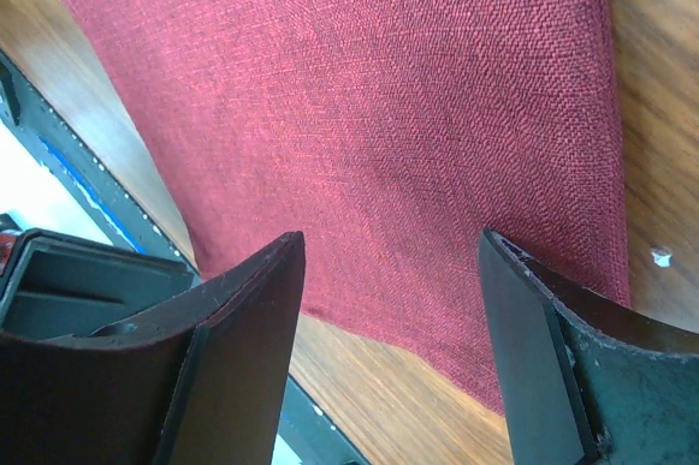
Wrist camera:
Only counting the approach direction, the cloth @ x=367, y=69 is forward of the fingertip plane by four centimetres.
